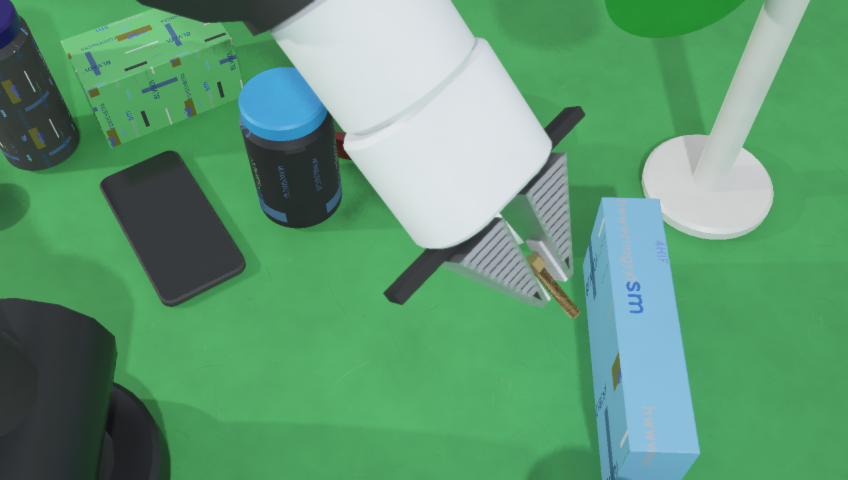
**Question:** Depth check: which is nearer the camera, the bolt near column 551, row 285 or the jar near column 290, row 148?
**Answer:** the bolt

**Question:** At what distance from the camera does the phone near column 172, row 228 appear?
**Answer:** 0.683 metres

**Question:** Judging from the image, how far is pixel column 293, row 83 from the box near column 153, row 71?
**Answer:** 0.158 metres

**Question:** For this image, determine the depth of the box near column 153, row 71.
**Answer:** 0.706 metres

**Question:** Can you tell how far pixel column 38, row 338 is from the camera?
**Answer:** 0.471 metres

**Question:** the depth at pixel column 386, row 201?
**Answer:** 0.363 metres

